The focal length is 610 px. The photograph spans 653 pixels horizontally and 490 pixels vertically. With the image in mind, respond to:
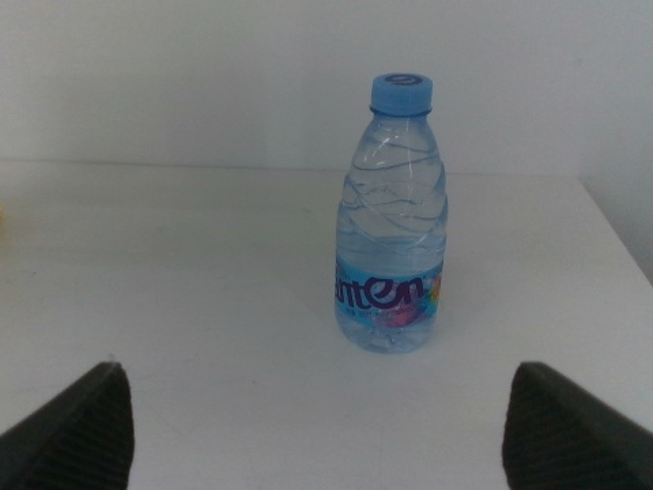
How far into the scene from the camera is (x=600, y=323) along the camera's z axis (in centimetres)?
42.4

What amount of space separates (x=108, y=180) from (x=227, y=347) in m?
0.30

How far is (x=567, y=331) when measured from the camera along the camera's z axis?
41.5cm

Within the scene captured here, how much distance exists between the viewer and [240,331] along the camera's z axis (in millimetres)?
400

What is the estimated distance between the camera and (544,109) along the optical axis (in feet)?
1.96

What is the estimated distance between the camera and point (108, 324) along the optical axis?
39.9 centimetres

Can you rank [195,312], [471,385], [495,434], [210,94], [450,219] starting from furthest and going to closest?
[210,94], [450,219], [195,312], [471,385], [495,434]

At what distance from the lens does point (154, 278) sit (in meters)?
0.45

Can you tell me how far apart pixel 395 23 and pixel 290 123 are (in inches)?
5.24

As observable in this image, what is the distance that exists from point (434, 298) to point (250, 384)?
12.2 centimetres

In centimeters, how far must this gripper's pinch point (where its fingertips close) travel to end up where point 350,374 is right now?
25.3

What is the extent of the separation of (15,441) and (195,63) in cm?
54.4

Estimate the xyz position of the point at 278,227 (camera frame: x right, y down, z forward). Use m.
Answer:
(-0.042, -0.015, 0.528)

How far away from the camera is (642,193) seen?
2.082 ft

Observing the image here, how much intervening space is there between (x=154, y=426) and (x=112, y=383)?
0.783ft

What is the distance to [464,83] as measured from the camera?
0.59 meters

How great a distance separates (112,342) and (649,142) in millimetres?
519

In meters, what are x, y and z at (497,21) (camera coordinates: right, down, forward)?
(0.150, -0.197, 0.559)

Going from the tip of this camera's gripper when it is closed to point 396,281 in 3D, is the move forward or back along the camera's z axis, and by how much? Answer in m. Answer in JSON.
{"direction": "forward", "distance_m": 0.238}

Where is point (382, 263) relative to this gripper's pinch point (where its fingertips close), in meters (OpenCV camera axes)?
(0.034, -0.022, 0.235)

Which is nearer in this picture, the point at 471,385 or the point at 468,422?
the point at 468,422

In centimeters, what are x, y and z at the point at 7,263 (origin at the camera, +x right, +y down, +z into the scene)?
(-24.8, 1.4, 46.3)

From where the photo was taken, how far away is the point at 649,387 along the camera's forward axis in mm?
371

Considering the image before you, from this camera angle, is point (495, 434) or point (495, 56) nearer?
point (495, 434)

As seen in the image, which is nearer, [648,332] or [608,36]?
[648,332]

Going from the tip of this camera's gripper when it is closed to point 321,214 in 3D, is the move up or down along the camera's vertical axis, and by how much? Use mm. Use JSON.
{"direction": "up", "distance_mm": 60}

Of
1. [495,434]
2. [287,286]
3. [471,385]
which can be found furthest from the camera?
[287,286]
